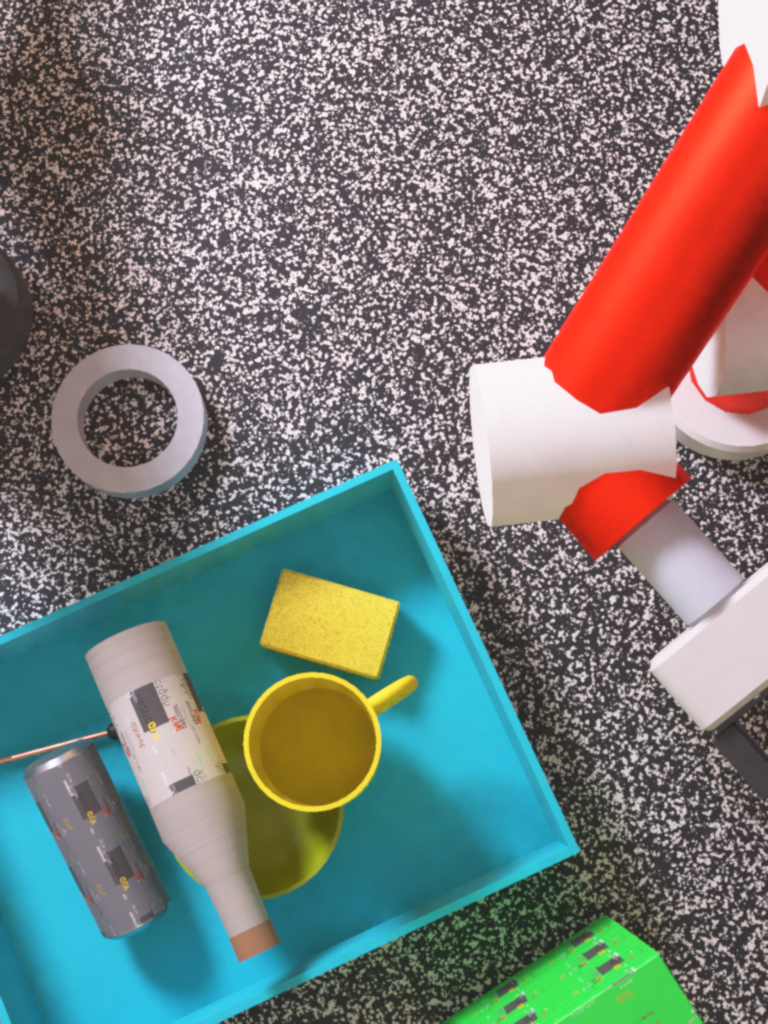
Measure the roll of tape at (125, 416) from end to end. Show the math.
Real size ≈ 11.8 cm
Edges: (75, 366), (184, 476)
Size in pixels = sqrt((184 - 75)^2 + (476 - 366)^2) = 155 px
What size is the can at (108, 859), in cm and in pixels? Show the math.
Real size ≈ 13.6 cm
Edges: (54, 751), (142, 928)
Size in pixels = sqrt((142 - 54)^2 + (928 - 751)^2) = 198 px
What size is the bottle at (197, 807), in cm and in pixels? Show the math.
Real size ≈ 23.0 cm
Edges: (122, 632), (259, 952)
Size in pixels = sqrt((259 - 122)^2 + (952 - 632)^2) = 348 px
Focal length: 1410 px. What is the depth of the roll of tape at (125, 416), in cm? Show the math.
Distance = focal length * real size / size in pixels = 1410 * 11.8 / 155 = 107.3 cm
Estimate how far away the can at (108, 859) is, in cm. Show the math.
Distance = focal length * real size / size in pixels = 1410 * 13.6 / 198 = 96.8 cm
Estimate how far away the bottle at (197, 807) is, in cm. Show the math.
Distance = focal length * real size / size in pixels = 1410 * 23.0 / 348 = 93.2 cm
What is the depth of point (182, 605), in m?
1.06
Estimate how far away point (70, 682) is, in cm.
105.3
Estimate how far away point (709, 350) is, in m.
0.93
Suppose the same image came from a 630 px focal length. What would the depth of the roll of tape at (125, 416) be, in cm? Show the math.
Distance = focal length * real size / size in pixels = 630 * 11.8 / 155 = 48.0 cm
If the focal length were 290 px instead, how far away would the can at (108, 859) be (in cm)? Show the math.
Distance = focal length * real size / size in pixels = 290 * 13.6 / 198 = 19.9 cm
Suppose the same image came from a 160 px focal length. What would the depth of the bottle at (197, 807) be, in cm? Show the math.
Distance = focal length * real size / size in pixels = 160 * 23.0 / 348 = 10.6 cm
